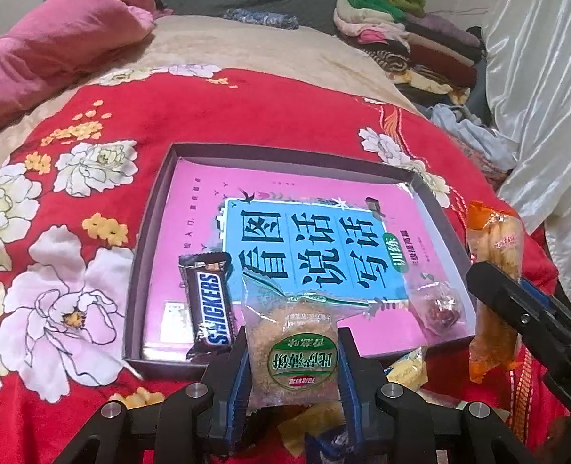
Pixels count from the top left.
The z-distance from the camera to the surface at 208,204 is 27.3 cm.
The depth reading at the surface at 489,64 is 123.2 cm.
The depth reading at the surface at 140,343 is 16.9 cm.
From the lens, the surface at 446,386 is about 18.8 cm away.
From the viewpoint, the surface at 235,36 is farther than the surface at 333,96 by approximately 35.8 cm.
